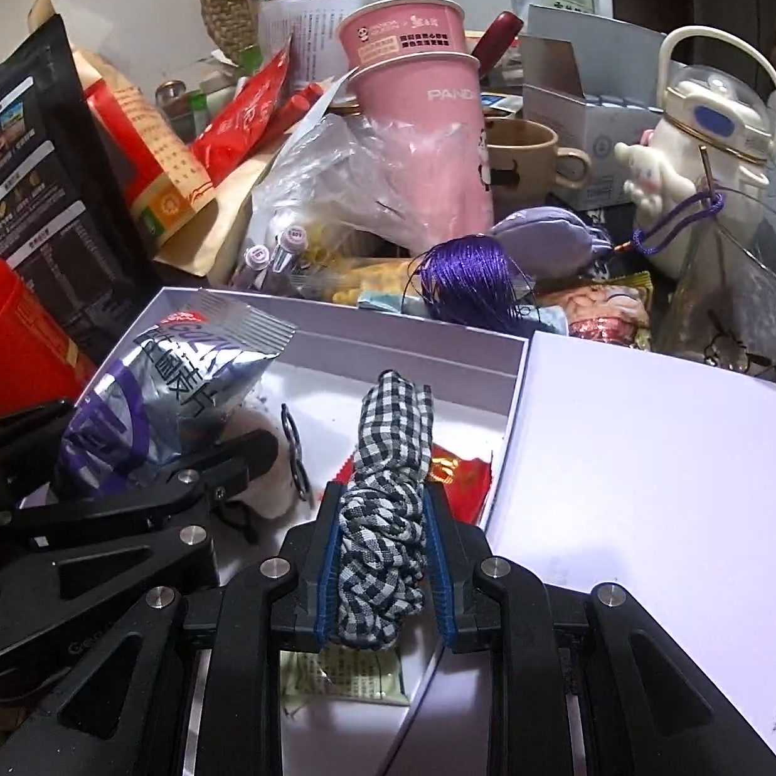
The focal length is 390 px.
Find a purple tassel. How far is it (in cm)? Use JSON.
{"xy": [466, 275], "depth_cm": 14.8}
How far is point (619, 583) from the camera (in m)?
0.08
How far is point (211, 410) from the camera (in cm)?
11.6
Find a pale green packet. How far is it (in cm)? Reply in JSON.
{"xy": [340, 672], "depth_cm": 12.0}
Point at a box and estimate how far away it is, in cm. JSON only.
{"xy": [574, 97], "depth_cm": 20.9}
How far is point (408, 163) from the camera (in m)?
0.16
